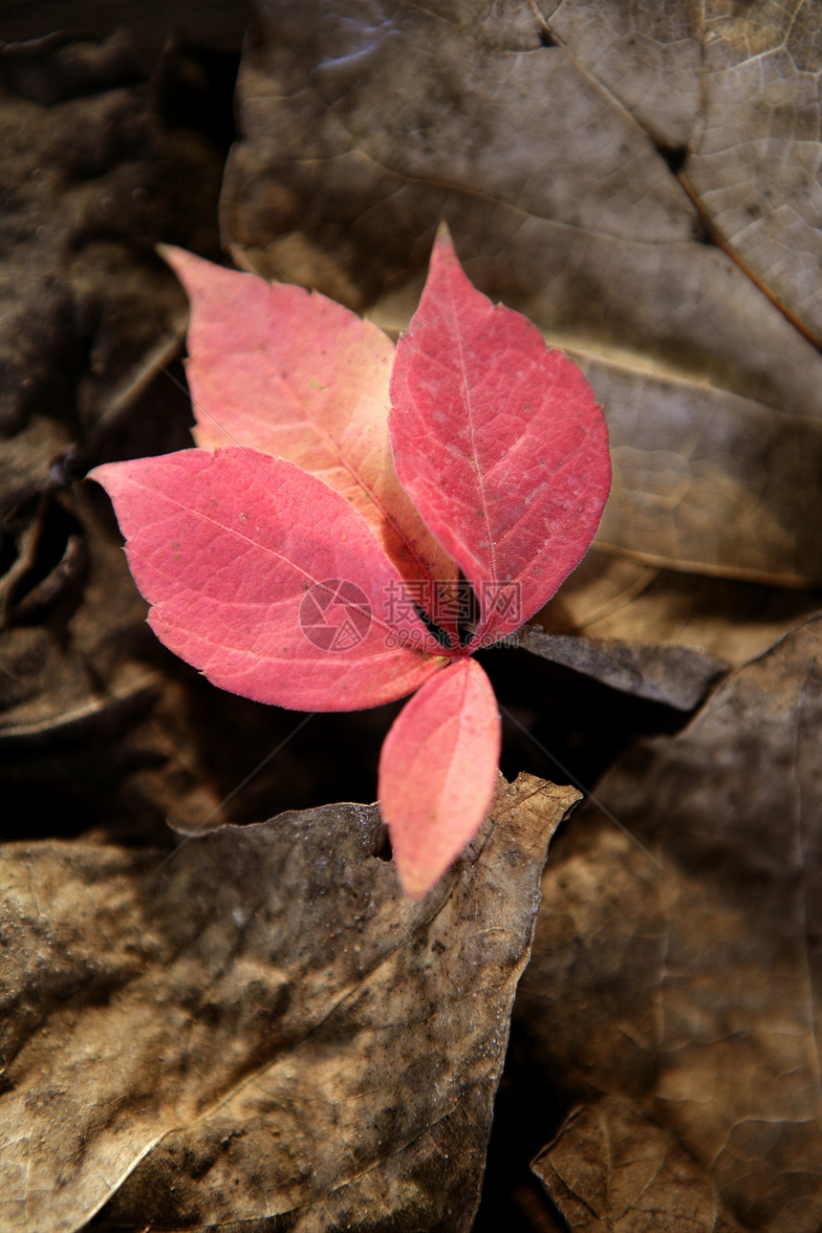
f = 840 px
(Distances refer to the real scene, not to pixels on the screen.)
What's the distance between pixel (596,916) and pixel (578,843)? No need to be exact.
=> 10 mm
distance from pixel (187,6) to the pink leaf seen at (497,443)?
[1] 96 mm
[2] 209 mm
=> [1]
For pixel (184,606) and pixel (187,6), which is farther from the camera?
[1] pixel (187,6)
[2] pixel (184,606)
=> [1]
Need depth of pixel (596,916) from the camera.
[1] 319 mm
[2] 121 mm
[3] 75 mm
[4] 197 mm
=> [2]
